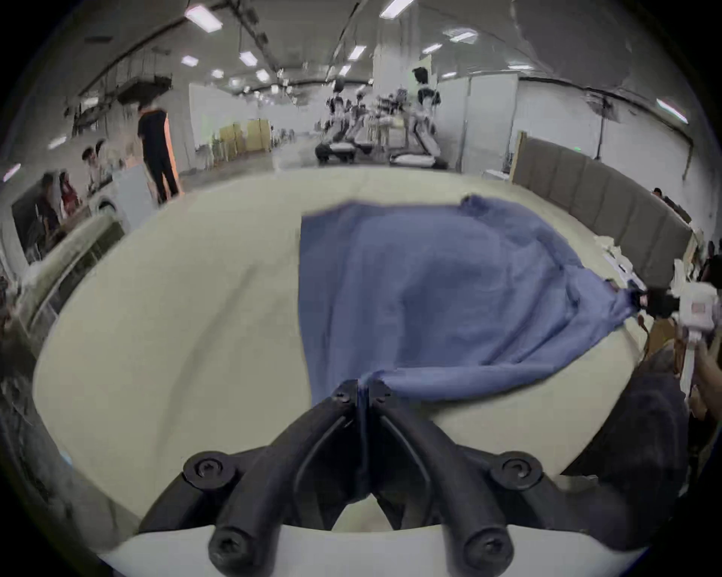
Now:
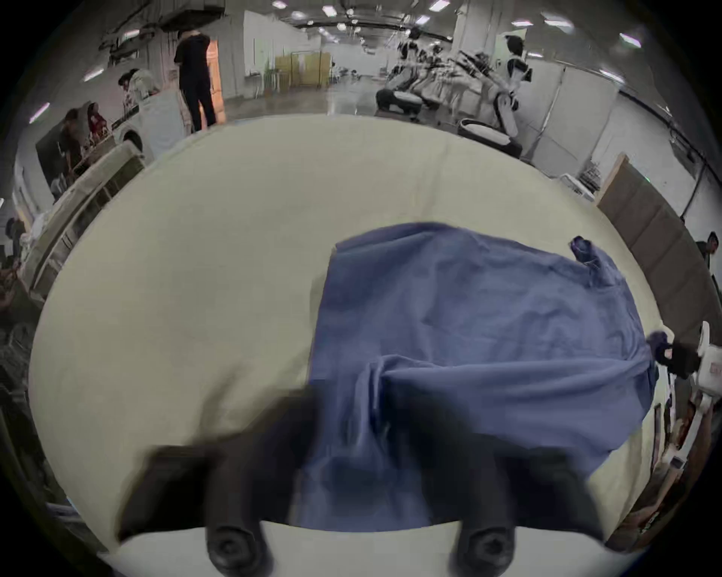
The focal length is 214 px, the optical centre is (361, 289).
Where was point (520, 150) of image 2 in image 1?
[446, 165]
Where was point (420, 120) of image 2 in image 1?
[356, 162]
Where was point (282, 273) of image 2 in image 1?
[279, 231]
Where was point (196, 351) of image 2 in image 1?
[237, 261]
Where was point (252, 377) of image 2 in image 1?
[271, 259]
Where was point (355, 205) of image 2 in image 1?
[310, 206]
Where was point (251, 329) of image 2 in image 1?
[268, 247]
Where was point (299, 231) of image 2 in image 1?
[283, 219]
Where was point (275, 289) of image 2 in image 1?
[277, 236]
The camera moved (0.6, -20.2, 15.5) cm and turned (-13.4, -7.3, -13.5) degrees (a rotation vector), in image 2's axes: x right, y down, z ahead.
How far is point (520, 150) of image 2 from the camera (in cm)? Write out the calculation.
Same point in image 1: (446, 165)
Lens distortion: too large to triangulate
Depth ~ 153.8 cm
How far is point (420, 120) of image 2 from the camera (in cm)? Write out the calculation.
Same point in image 1: (356, 162)
Lens distortion: too large to triangulate
Depth ~ 235.6 cm
